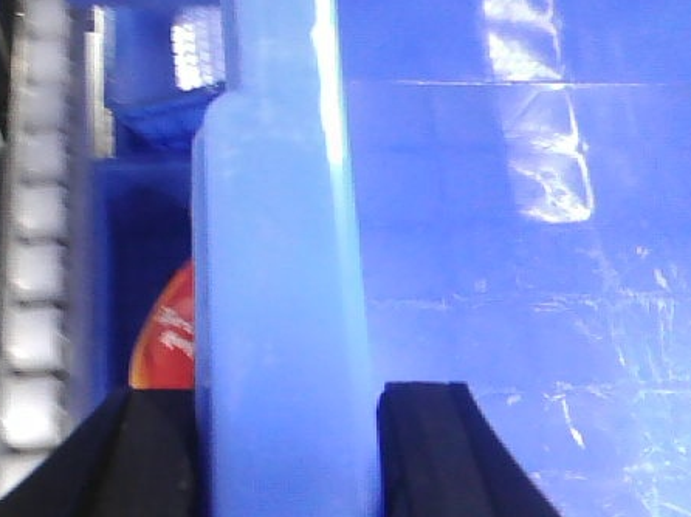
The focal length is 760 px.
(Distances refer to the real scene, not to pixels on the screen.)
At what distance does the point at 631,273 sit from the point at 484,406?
81 millimetres

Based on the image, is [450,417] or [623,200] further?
[623,200]

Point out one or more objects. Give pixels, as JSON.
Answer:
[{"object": "bin", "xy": [146, 206]}]

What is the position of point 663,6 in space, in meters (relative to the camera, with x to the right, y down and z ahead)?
(0.125, -0.100, 0.312)

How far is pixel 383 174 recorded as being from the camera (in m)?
0.302

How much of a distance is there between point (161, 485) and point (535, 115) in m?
0.264

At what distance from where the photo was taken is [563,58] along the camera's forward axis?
1.033ft

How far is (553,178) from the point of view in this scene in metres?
0.313

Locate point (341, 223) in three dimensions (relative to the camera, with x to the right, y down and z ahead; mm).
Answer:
(-1, -5, 101)

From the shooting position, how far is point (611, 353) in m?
0.297

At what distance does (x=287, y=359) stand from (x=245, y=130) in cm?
3.1

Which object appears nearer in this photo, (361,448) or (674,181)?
(361,448)

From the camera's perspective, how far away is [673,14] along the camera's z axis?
31.5cm

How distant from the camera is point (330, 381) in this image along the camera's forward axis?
9.4 centimetres

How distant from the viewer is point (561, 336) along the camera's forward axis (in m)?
0.296

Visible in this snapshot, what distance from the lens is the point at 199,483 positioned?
0.090 metres

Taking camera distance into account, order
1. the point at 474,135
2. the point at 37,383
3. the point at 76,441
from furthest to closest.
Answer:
the point at 37,383 > the point at 474,135 > the point at 76,441

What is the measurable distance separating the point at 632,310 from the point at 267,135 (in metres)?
0.237
